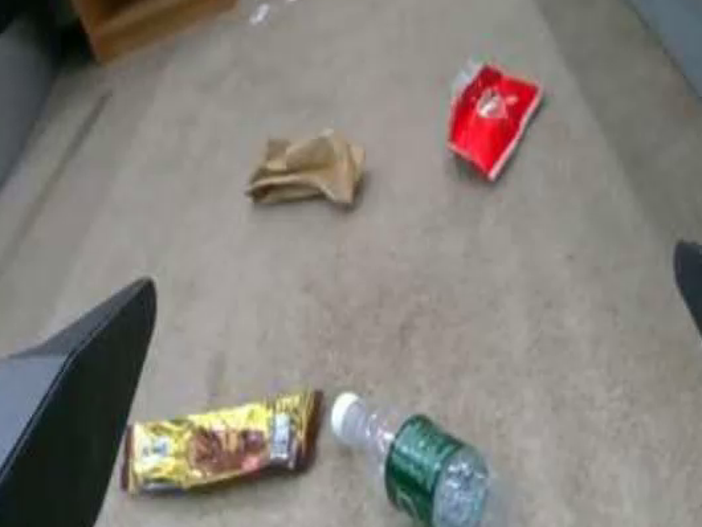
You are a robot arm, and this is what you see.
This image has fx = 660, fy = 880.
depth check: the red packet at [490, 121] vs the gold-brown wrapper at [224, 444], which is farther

The red packet is farther.

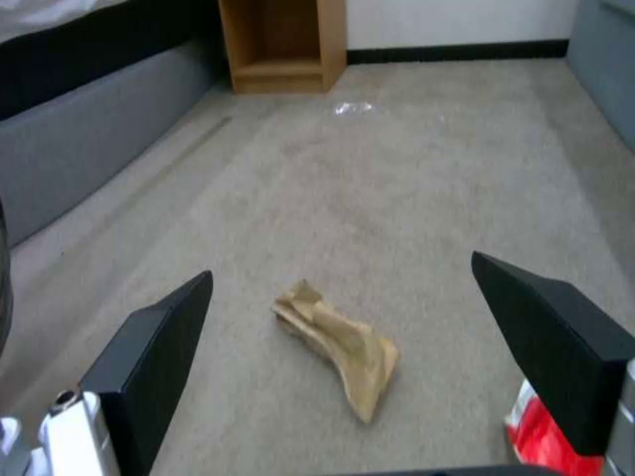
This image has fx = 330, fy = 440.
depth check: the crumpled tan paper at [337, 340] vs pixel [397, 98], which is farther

Pixel [397, 98] is farther.

